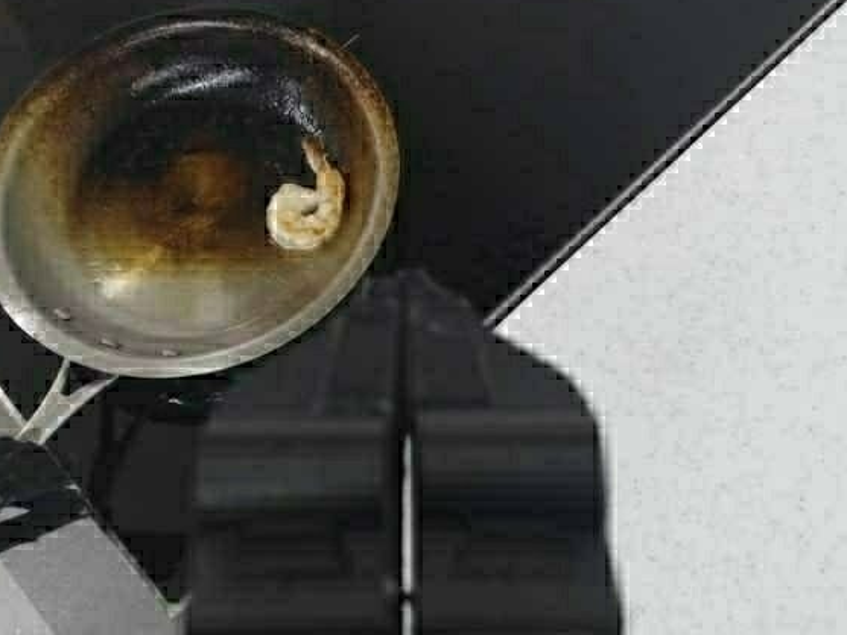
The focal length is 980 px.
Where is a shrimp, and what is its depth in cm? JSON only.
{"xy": [301, 213], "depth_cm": 47.7}
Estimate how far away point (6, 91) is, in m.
0.514
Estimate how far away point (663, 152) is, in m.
0.491
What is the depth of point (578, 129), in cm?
49.7
